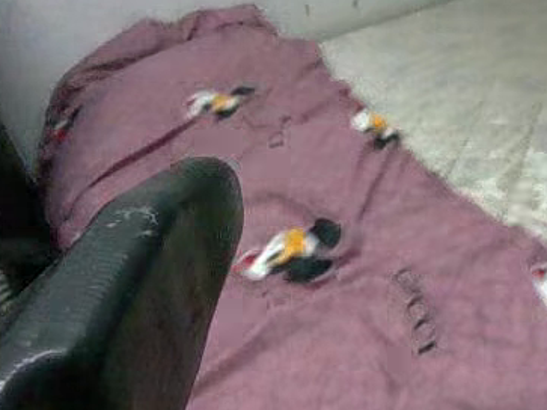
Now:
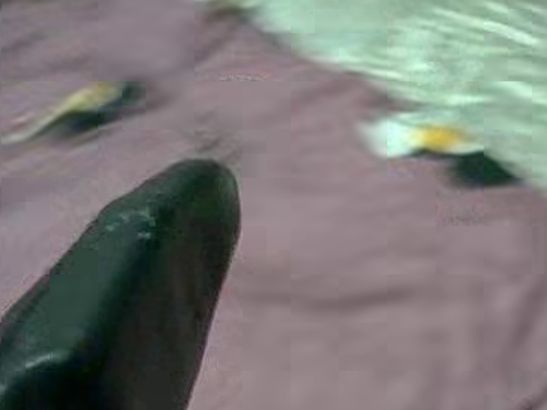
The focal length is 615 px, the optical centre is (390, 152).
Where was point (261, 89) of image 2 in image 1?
[439, 238]
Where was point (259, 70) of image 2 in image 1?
[431, 215]
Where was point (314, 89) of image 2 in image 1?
[482, 240]
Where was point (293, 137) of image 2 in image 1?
[476, 289]
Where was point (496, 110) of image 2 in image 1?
out of view
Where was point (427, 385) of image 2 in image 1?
out of view
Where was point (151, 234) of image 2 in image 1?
on the gripper
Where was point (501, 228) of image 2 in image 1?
out of view
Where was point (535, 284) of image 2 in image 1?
out of view
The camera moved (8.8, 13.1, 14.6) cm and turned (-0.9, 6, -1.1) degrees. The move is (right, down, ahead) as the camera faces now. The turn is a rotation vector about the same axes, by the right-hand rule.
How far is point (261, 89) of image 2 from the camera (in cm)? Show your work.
In image 1: (439, 238)
Lens distortion: small
Without the rotation = (439, 238) rotated by (0.9, -6, 1.1) degrees = (373, 228)
Shift in y = 228 - 89 = 139 px
Pixels from centre = 228 - 152 = 76 px
Depth = (focal length * move down - pixels from centre * move ahead) / shift = (615 * 13.1 - 76 * 14.6) / 139 = (8056.5 - 1109.6) / 139 = 6946.9 / 139 = 50.0 cm
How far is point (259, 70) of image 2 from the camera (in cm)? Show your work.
In image 1: (431, 215)
Lens distortion: small
Without the rotation = (431, 215) rotated by (0.9, -6, 1.1) degrees = (365, 205)
Shift in y = 205 - 70 = 135 px
Pixels from centre = 205 - 152 = 53 px
Depth = (focal length * move down - pixels from centre * move ahead) / shift = (615 * 13.1 - 53 * 14.6) / 135 = (8056.5 - 773.8) / 135 = 7282.7 / 135 = 53.9 cm
